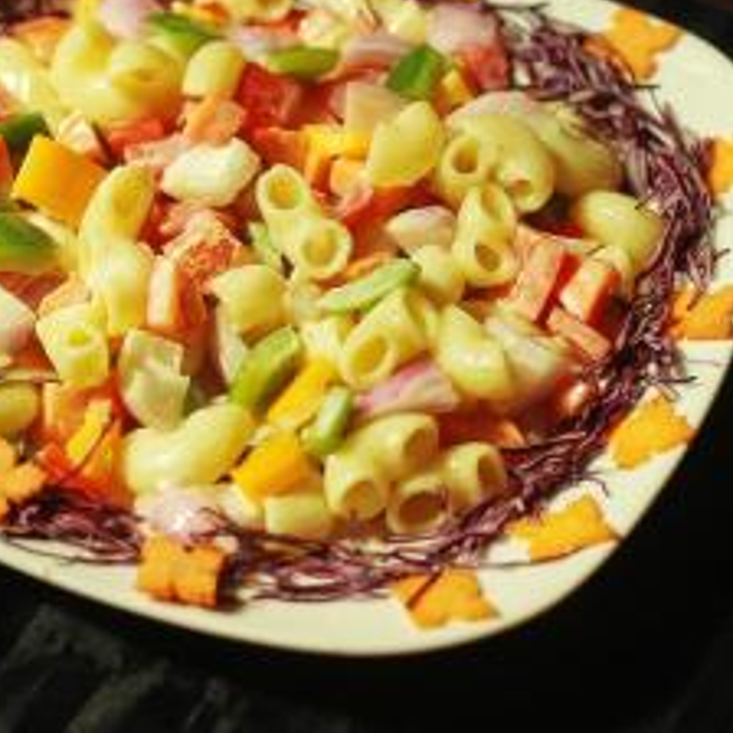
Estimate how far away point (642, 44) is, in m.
0.63
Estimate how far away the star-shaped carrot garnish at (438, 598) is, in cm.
51.5
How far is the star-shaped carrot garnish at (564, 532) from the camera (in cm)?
52.7
